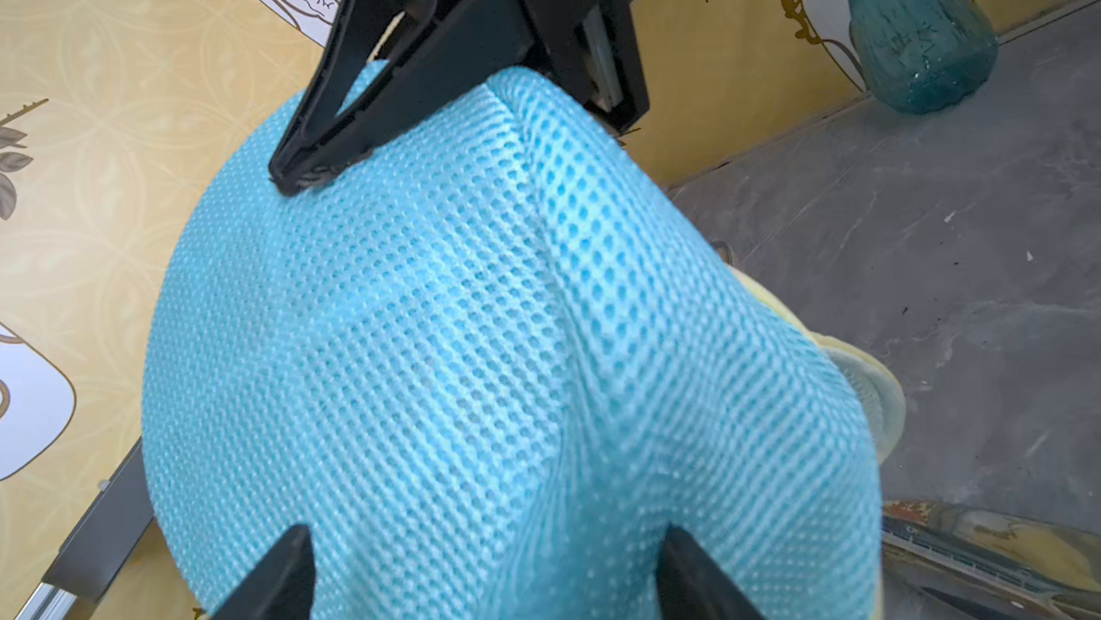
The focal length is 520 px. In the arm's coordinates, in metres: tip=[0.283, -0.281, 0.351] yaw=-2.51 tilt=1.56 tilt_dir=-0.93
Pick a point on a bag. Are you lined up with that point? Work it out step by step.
Bag: at (493, 374)
Spot straight below the gripper: (486, 560)
Error right in the picture ~ 0.020 m
Error up in the picture ~ 0.020 m
Picture right, in the arm's axes = (cos(yaw), sin(yaw)) = (cos(-2.51), sin(-2.51)) = (-0.807, -0.590)
Picture up, in the arm's axes = (-sin(yaw), cos(yaw)) = (0.590, -0.807)
Move = error right * picture right + error up * picture up = 0.020 * (-0.807, -0.590) + 0.020 * (0.590, -0.807) = (-0.004, -0.028) m
Goal = tip + move = (0.283, -0.281) + (-0.004, -0.028) = (0.279, -0.309) m
Length of the move = sqrt((-0.004)**2 + (-0.028)**2) = 0.028 m
Lined up (within 0.02 m)? 0.028 >= 0.02, so no
